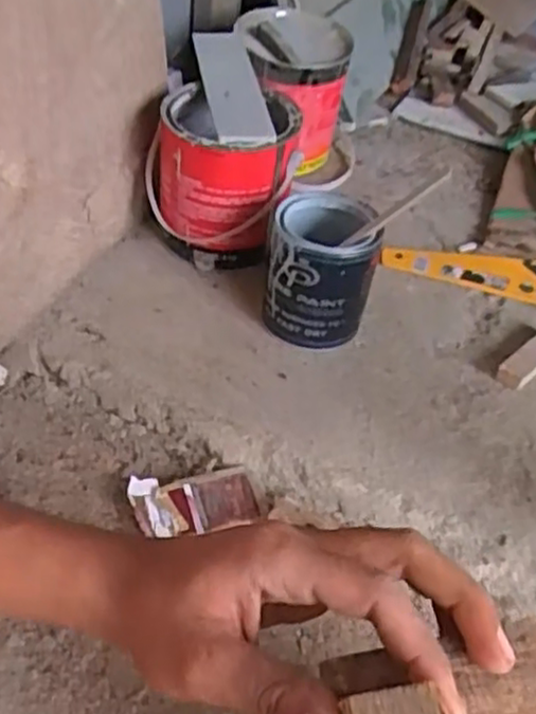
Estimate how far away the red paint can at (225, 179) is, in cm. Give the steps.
Edge pixels: (196, 81), (196, 260)
Physical size ≈ 20.6 cm
Size in pixels = 260 - 81 = 179 px
Focal length ≈ 750 px
Distance = focal length × physical size / size in pixels = 750 × 20.6 / 179 = 86.3 cm
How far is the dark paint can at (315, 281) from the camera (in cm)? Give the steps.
Edge pixels: (321, 193), (321, 350)
Physical size ≈ 16.4 cm
Size in pixels = 350 - 193 = 157 px
Distance = focal length × physical size / size in pixels = 750 × 16.4 / 157 = 78.3 cm
